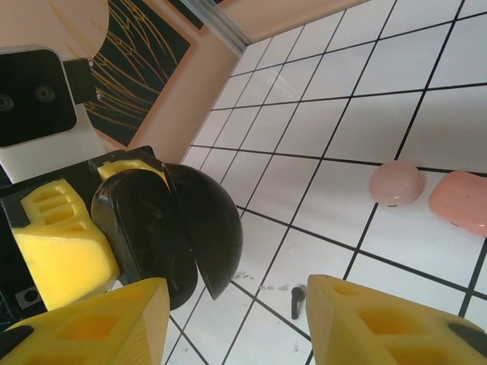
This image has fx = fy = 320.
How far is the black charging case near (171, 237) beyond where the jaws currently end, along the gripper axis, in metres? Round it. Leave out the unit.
0.01
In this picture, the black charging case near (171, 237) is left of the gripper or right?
left
